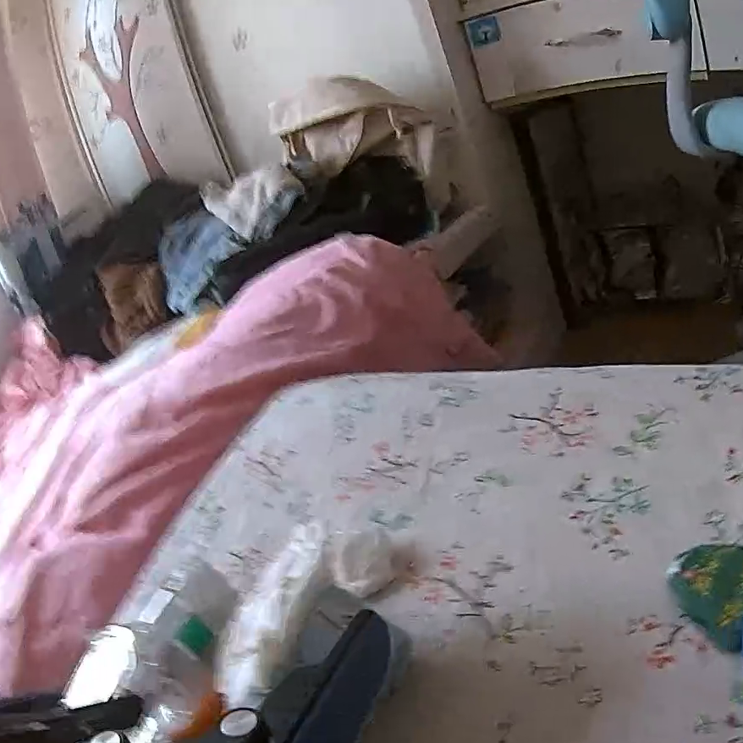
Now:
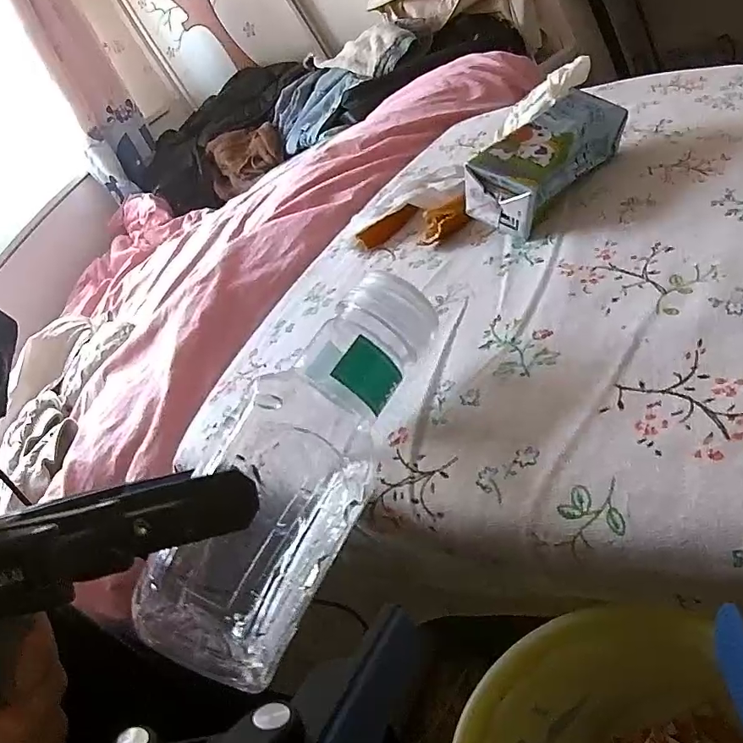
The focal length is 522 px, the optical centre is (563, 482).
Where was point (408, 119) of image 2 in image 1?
[232, 373]
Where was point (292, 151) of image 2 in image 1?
[171, 315]
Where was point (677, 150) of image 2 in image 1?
[490, 705]
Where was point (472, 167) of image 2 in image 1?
out of view
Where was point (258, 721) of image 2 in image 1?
on the gripper
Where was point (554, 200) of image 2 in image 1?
out of view
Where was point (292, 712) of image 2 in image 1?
on the gripper
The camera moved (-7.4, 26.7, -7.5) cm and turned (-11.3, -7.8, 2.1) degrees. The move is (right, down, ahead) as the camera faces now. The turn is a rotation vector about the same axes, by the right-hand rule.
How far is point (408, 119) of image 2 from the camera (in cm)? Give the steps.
Same point in image 1: (232, 373)
Lens distortion: too large to triangulate
Estimated depth ~ 50.5 cm
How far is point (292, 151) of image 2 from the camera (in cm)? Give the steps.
Same point in image 1: (171, 315)
Lens distortion: too large to triangulate
Estimated depth ~ 86.6 cm
